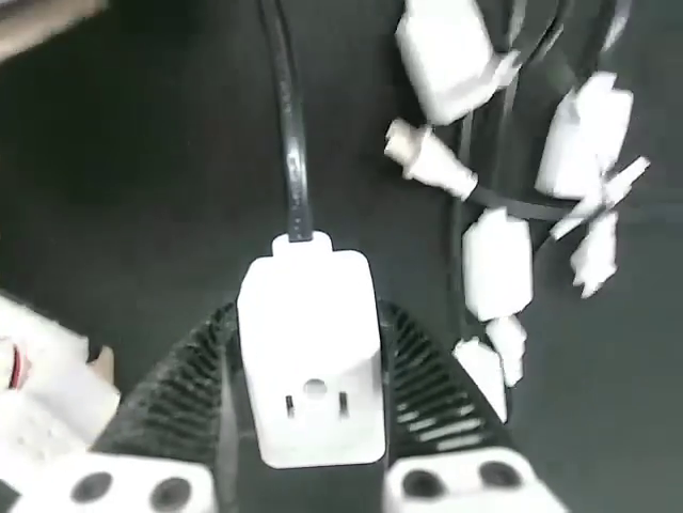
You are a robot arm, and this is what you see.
The direct distance between point (109, 319) and the outlet socket at (310, 375) works out to 0.17 m.
The estimated depth of the outlet socket at (310, 375) from the camera is 0.12 m.
The scene depth at point (152, 333) is 0.26 m.
Point (223, 72) lies at roughly 0.23 m from the camera.
Seen from the camera, point (179, 295) lies at a depth of 0.25 m.
The depth of point (672, 299) is 0.34 m.
The picture puts point (349, 308) at a depth of 0.12 m.
